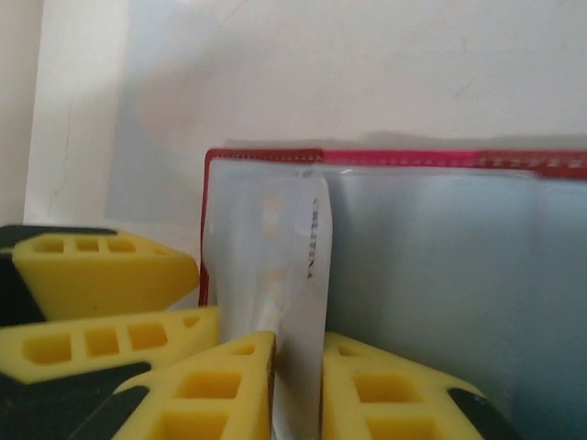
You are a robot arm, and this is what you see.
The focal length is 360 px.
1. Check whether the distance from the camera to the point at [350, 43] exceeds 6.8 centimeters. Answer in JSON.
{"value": true}
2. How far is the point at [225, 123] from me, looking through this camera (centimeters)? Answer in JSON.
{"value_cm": 15.1}
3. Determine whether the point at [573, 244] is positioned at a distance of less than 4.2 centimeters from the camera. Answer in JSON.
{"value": false}
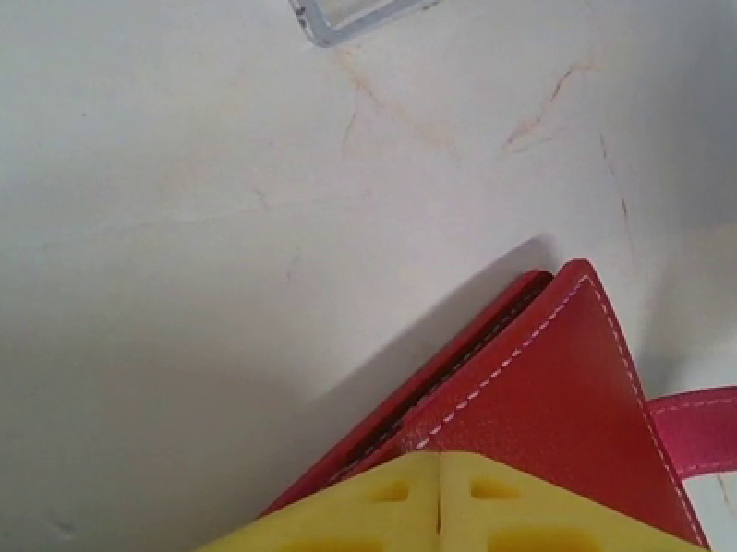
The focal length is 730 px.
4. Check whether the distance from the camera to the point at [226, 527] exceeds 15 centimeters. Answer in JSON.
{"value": false}
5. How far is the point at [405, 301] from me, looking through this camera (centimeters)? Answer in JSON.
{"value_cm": 11.7}
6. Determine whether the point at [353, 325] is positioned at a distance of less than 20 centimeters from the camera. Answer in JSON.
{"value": true}
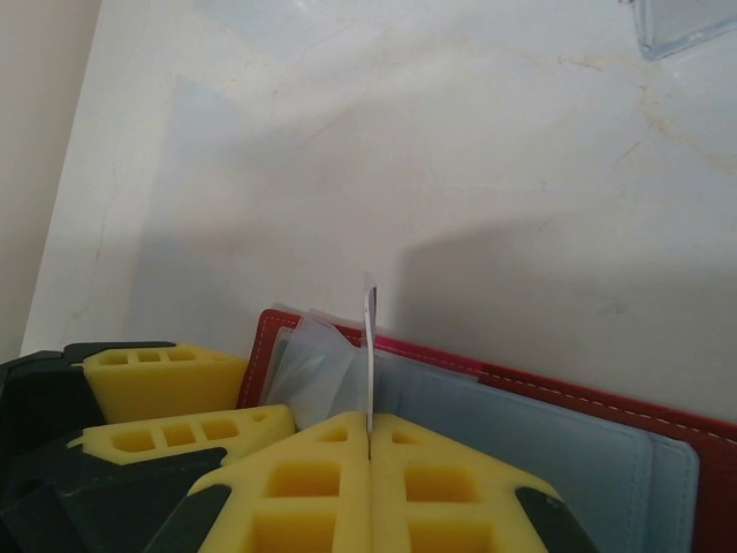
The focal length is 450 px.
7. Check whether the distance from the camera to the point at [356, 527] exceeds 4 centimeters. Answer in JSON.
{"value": true}
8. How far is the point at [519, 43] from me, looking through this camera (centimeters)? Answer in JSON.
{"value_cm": 13.2}
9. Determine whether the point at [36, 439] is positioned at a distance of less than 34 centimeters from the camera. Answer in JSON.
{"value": true}
